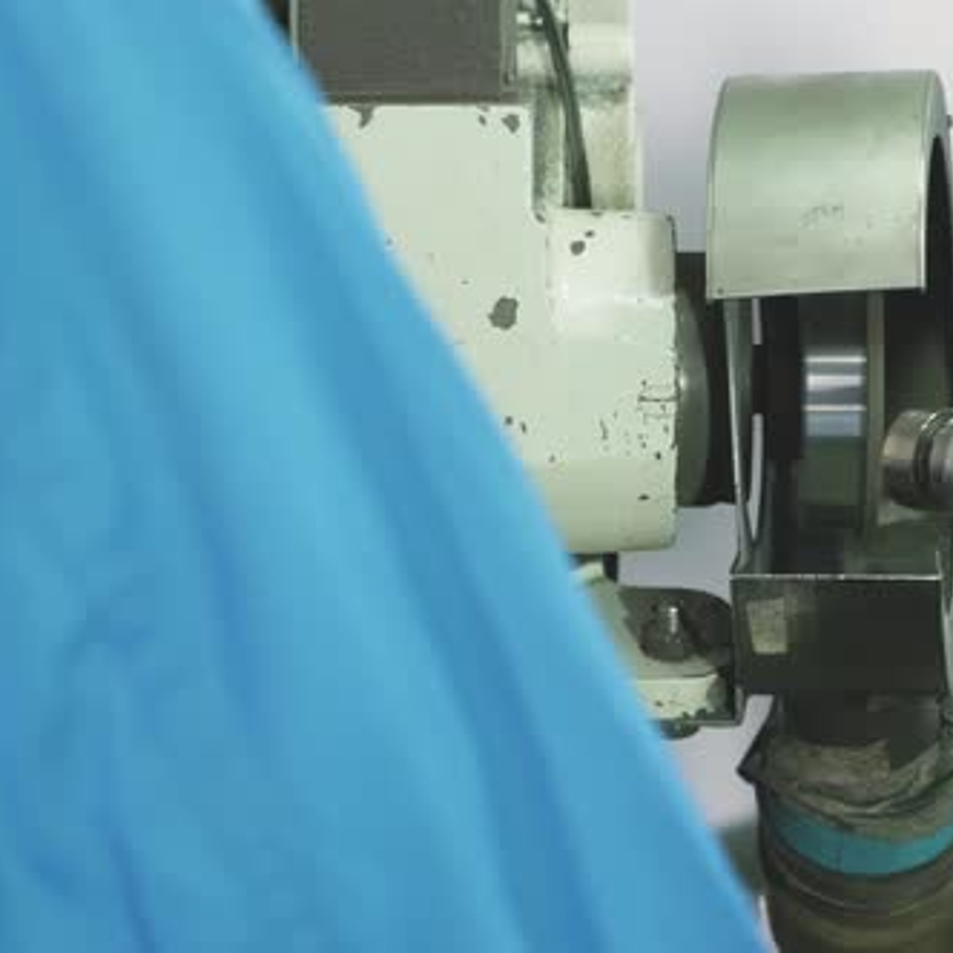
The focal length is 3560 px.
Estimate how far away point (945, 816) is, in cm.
161.2
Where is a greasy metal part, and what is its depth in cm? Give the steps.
Position in the image: (833, 374)
Endpoints: (828, 81), (839, 690)
Size in the image = sqrt((839 - 828)**2 + (690 - 81)**2) = 609 px
True size ~ 26.1 cm
Distance from the camera = focal length * true size / size in the image = 3560 * 26.1 / 609 = 152.6 cm
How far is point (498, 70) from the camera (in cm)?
143.8
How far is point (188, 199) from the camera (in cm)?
97.7
